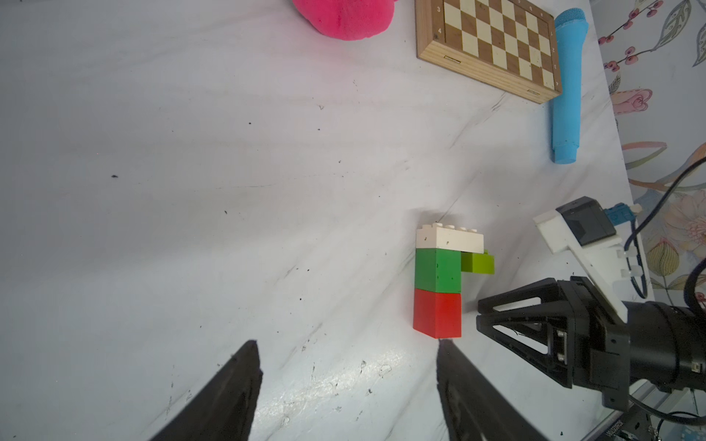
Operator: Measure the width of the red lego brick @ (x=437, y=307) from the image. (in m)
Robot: 0.043 m
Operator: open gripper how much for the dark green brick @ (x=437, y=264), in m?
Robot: 0.042 m
